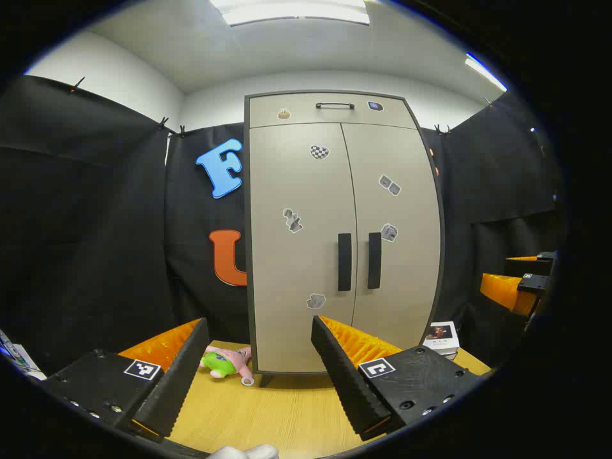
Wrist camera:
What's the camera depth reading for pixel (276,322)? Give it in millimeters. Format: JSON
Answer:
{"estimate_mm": 481}
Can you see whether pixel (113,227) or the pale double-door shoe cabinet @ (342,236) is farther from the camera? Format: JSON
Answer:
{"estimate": "pixel (113,227)"}
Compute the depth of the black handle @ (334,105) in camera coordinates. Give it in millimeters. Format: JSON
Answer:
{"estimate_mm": 493}
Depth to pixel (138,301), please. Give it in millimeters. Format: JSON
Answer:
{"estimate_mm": 614}
